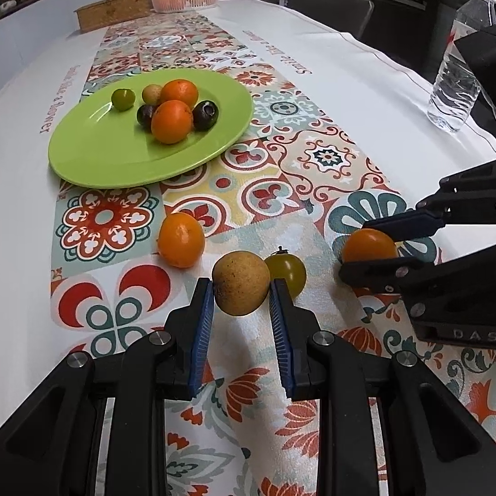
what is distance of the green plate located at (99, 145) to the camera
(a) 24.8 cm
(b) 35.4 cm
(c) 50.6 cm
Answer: a
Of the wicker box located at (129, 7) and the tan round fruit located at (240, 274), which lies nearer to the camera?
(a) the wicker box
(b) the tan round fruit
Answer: b
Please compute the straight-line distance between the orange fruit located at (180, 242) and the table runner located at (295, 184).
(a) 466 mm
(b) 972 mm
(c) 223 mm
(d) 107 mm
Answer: d
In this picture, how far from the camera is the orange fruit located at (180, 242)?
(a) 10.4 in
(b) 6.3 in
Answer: b
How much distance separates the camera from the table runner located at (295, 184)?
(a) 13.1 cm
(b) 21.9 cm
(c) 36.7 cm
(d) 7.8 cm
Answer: b
